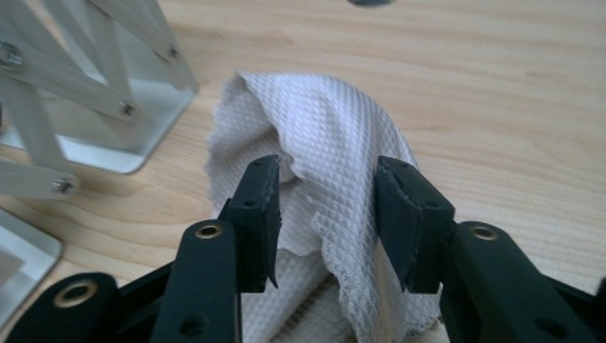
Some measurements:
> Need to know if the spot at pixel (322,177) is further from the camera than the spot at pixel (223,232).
Yes.
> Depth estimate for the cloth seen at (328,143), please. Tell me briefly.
The estimated depth of the cloth seen at (328,143) from the camera is 9.9 centimetres.
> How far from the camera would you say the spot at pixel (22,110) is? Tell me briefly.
The distance between the lens and the spot at pixel (22,110) is 14.1 centimetres.
